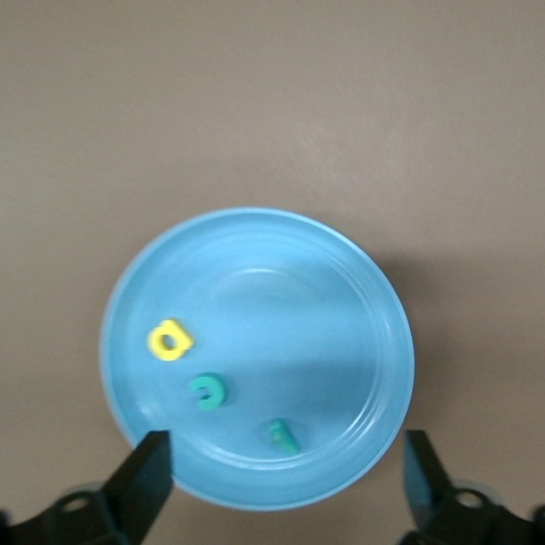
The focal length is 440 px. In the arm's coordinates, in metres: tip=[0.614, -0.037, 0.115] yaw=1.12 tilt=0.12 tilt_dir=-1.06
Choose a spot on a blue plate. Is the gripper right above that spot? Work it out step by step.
Blue plate: at (290, 285)
Spot straight below the gripper: (313, 336)
Error right in the picture ≈ -0.014 m
Error up in the picture ≈ 0.034 m
Picture right, in the arm's axes = (cos(yaw), sin(yaw)) = (cos(1.12), sin(1.12)) = (0.436, 0.900)
Picture up, in the arm's axes = (-sin(yaw), cos(yaw)) = (-0.900, 0.436)
Move = error right · picture right + error up · picture up = -0.014 · (0.436, 0.900) + 0.034 · (-0.900, 0.436) = (-0.037, 0.002) m
New position = tip + move = (0.614, -0.037) + (-0.037, 0.002) = (0.577, -0.035) m
Distance to move = √((-0.037)² + 0.002²) = 0.037 m
Lined up (within 0.02 m)? 0.037 ≥ 0.02, so no
